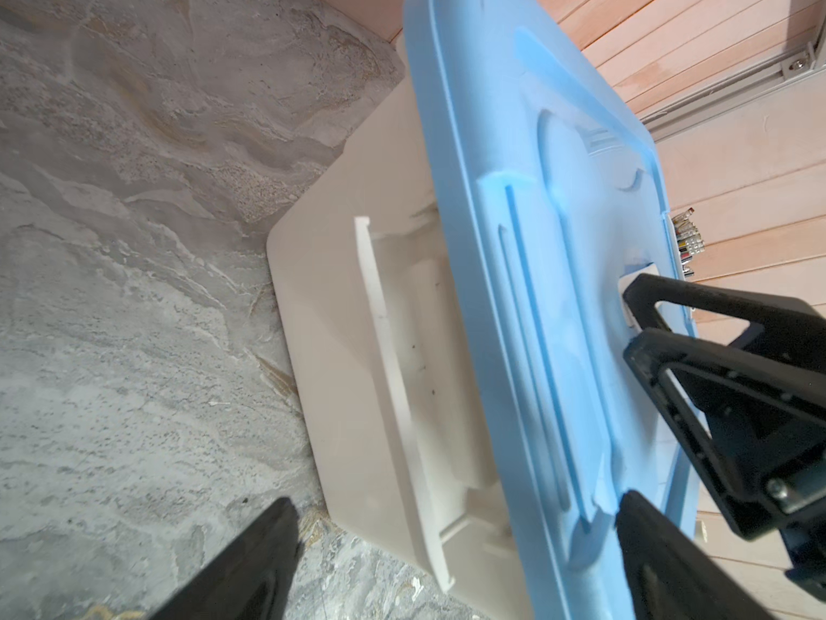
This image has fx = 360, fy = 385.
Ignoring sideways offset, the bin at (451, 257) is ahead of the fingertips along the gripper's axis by 34 millimeters.
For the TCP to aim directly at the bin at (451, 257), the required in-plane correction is 0 millimeters left and 54 millimeters up.
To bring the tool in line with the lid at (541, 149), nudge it right.
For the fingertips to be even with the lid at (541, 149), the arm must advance 77 millimeters.
